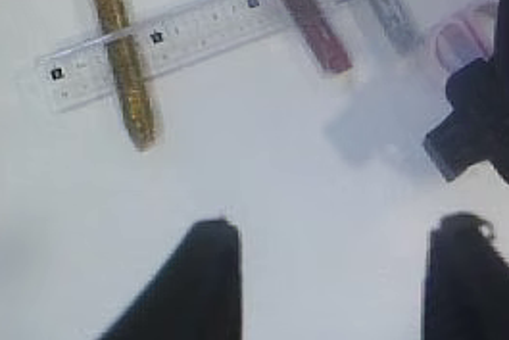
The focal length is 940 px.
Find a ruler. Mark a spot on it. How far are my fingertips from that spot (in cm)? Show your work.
Where the fingertips would meet: pixel (336, 284), depth ≈ 12.0 cm
Ruler: pixel (246, 10), depth ≈ 47.6 cm
Forward = object depth - fingertip depth = 47.6 - 12.0 = 35.6 cm
Right of the fingertips ≈ -3.9 cm
Down from the fingertips ≈ -4.4 cm
Total distance = sqrt(forward^2 + right^2 + down^2) = sqrt(35.6^2 + (-3.9)^2 + (-4.4)^2) = 36.1 cm
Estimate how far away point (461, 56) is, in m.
0.48
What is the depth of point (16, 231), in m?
0.45
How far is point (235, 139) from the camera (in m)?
0.46
